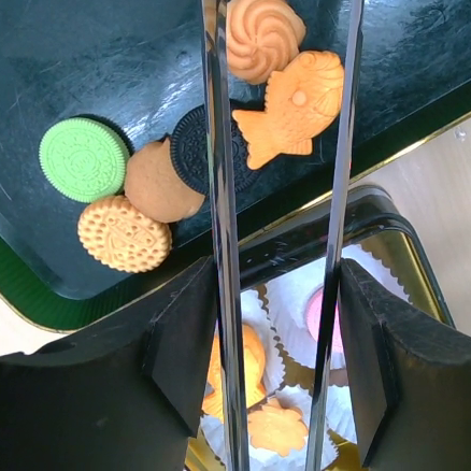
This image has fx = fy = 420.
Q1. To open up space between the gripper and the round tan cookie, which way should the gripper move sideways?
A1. Right

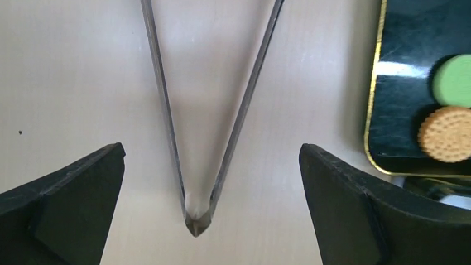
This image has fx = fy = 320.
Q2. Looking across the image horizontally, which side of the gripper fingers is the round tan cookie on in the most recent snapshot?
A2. Right

